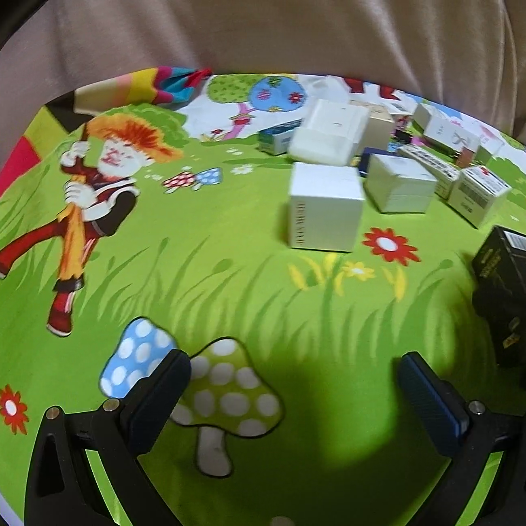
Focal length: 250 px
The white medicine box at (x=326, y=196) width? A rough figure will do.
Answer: ~38 mm
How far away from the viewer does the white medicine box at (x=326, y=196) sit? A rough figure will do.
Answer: ~120 mm
